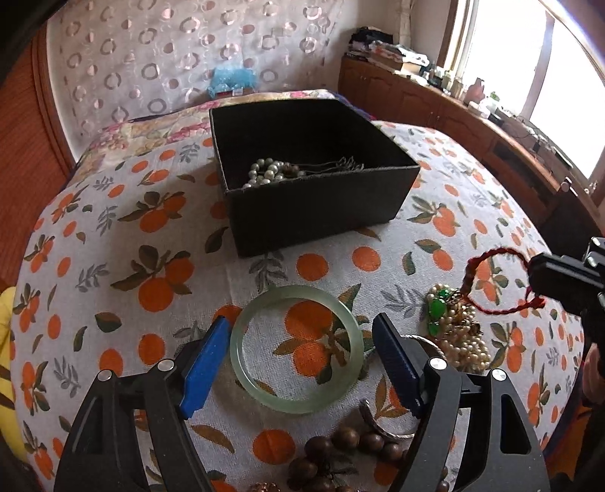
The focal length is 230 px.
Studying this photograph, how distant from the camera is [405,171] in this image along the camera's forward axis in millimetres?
132

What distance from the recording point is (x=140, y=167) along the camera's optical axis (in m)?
0.198

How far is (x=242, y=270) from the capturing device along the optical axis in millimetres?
143

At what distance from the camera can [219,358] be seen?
95 mm

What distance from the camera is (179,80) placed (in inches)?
47.35

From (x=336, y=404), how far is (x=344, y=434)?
0.063 feet

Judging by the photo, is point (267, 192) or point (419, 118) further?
point (419, 118)

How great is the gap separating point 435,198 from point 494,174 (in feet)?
3.743

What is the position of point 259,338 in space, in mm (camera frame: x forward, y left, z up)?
(120, 23, -44)

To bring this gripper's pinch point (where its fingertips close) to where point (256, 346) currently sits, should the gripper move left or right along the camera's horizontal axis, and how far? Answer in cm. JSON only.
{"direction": "left", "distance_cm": 2.4}

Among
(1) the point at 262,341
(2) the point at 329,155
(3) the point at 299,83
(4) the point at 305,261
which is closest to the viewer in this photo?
(1) the point at 262,341

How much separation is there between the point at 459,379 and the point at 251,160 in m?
0.225

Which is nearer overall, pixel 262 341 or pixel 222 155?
pixel 262 341

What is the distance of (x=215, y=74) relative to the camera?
1.304m

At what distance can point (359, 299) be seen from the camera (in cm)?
13.9

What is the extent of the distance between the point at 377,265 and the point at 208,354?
12.0cm

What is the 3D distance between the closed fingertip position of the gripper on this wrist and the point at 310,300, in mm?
12

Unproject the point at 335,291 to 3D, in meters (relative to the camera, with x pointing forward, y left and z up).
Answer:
(0.141, -0.021, -0.021)

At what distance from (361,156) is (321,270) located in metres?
0.112

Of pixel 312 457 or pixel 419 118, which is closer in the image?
pixel 312 457

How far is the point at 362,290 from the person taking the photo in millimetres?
143

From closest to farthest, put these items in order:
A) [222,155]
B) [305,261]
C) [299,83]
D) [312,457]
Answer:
[312,457] < [305,261] < [222,155] < [299,83]

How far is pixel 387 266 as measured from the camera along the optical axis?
6.13 inches

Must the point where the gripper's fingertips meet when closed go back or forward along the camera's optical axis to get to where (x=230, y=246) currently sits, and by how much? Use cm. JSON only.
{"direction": "forward", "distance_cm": 2.2}

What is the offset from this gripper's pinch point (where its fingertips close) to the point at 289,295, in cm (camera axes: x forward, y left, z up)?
(0.6, 0.7, 1.3)

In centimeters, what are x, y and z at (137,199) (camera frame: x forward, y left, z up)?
(17.0, 15.1, 5.3)

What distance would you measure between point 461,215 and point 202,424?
0.922 feet
